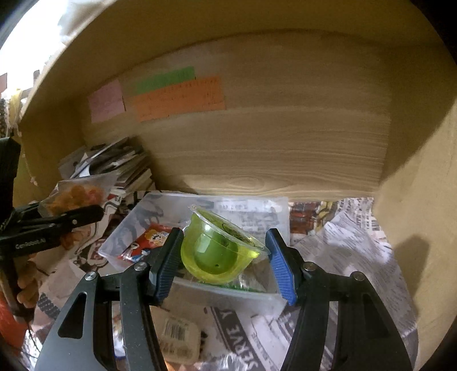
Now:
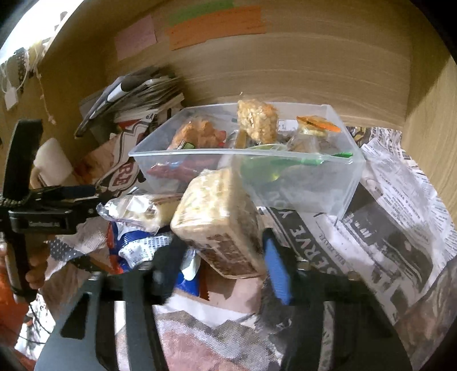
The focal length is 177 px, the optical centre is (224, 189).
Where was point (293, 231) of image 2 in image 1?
[229, 330]
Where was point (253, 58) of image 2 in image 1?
[214, 137]
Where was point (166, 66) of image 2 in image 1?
[135, 137]
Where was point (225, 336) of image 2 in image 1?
out of view
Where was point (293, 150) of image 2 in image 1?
hidden
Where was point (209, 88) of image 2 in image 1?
[174, 166]
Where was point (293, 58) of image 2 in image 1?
[256, 137]
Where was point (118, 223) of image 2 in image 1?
hidden
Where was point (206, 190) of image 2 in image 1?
hidden
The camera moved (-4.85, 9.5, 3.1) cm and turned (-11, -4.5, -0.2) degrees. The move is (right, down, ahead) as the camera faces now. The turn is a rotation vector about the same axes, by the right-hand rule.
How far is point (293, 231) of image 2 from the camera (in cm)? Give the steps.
Match in image 1: (229, 330)
Lens distortion: too large to triangulate
Estimated depth ≈ 16.0 cm
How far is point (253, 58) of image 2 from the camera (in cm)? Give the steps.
Match in image 1: (214, 137)
Lens distortion: too large to triangulate
Estimated depth ≈ 26.7 cm
